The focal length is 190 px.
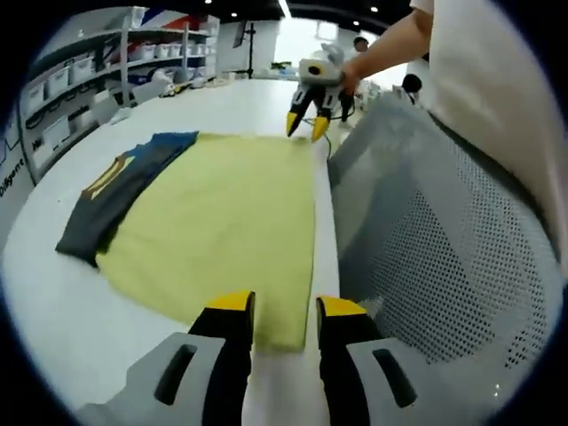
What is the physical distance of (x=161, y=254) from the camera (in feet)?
0.54

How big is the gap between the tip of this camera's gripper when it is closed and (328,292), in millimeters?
60

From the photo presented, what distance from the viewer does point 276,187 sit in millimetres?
259

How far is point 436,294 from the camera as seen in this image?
99 millimetres

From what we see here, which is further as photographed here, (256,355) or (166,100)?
(166,100)

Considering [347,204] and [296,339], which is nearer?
[296,339]

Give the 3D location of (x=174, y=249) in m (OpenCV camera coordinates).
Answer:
(-0.119, 0.039, 0.170)

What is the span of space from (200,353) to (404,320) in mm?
144

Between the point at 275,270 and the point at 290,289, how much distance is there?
24mm

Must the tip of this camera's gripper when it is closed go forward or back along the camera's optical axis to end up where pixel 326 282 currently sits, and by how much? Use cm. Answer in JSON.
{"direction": "forward", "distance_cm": 4.4}

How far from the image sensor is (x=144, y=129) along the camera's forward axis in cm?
43.6

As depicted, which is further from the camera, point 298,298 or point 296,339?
point 298,298

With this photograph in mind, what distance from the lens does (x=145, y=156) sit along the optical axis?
0.965ft

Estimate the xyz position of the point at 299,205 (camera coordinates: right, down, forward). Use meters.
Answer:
(0.015, -0.009, 0.237)

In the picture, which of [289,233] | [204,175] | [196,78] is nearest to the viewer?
[289,233]

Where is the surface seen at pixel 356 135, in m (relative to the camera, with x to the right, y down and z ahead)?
(0.115, -0.129, 0.283)

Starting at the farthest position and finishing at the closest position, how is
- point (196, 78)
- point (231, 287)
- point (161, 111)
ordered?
point (196, 78) > point (161, 111) > point (231, 287)

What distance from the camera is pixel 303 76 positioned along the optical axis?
0.29 meters

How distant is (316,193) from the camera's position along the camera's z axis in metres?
0.26

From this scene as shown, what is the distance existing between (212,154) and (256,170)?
101 millimetres

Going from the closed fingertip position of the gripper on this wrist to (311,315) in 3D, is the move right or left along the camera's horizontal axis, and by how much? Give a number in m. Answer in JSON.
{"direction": "right", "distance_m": 0.022}

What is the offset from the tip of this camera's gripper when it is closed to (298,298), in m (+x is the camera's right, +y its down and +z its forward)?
(0.012, 0.025, 0.028)

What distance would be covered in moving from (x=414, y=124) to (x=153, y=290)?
0.34m

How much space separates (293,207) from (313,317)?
0.438ft

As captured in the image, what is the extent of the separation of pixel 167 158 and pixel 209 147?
0.287ft

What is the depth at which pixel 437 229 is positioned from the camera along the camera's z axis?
123 millimetres

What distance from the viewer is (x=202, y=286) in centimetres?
14.9
